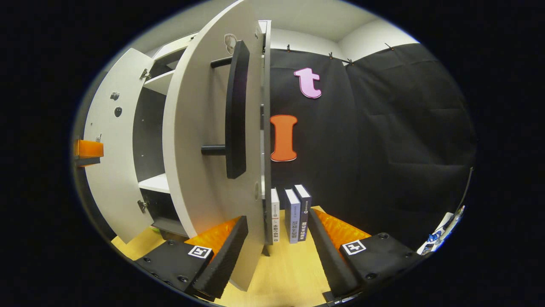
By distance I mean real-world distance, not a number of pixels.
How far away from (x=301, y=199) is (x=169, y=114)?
501mm

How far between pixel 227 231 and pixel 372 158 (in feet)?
3.347

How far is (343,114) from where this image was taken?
0.869 m

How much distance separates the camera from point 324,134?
876mm

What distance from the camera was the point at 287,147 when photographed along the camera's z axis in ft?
2.799

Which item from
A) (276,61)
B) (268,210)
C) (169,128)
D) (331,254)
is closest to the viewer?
(331,254)

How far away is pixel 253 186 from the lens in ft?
0.913

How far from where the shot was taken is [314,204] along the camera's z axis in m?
0.919

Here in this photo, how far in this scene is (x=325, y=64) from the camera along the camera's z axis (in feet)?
2.766

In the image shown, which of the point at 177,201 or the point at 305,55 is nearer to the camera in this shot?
the point at 177,201

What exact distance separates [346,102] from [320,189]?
0.780m

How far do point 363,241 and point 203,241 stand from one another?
0.121 m

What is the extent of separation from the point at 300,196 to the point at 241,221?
41.4cm

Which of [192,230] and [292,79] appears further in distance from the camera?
[292,79]

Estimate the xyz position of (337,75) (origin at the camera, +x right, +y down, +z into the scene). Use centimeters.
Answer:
(53.3, -76.8, 84.9)

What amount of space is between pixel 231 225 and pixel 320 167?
2.816ft

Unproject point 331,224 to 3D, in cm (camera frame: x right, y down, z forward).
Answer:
(5.3, 7.0, 10.4)

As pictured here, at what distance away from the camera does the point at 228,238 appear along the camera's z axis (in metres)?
0.092

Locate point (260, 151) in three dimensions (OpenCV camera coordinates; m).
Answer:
(-0.031, -0.014, 0.327)

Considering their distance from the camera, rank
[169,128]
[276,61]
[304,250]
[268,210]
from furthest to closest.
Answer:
[276,61]
[304,250]
[268,210]
[169,128]

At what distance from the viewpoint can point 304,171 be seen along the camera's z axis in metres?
0.890

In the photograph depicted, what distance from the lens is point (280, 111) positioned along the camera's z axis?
2.735 ft

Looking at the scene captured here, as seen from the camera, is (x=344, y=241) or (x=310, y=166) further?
(x=310, y=166)
